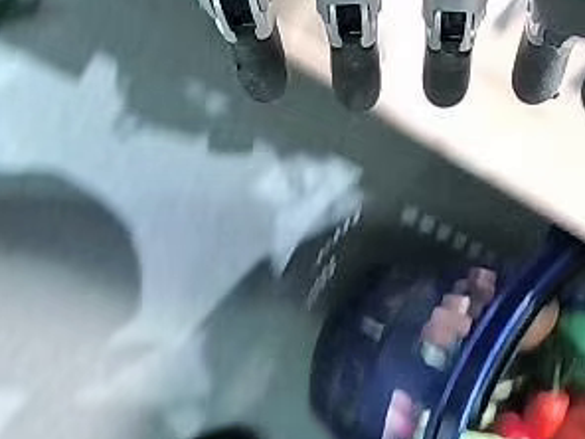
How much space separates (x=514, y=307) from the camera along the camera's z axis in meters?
0.385

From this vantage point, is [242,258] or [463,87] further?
[242,258]

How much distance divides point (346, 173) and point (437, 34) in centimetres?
61.6

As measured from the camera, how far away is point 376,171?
784mm

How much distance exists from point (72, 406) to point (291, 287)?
262 millimetres

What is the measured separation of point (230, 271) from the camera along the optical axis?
742 mm

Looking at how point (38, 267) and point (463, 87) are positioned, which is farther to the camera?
point (38, 267)

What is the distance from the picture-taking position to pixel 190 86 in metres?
0.702

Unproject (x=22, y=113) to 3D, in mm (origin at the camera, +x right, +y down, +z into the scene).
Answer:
(-252, -101, 660)

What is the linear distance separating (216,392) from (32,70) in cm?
39.4

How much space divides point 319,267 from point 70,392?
299mm

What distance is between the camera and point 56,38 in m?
0.659

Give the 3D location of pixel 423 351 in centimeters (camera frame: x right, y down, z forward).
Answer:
(9.9, 10.0, 45.7)

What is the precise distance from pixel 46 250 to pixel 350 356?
1.082 ft

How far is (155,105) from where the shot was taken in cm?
69.2

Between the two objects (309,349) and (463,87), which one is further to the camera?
(309,349)

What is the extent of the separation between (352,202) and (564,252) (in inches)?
16.10

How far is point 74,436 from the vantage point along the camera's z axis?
71.3cm

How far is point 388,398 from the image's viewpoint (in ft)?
1.597

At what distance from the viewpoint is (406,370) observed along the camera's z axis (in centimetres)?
47.3

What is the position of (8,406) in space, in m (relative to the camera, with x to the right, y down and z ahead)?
(-0.280, 0.191, 0.690)
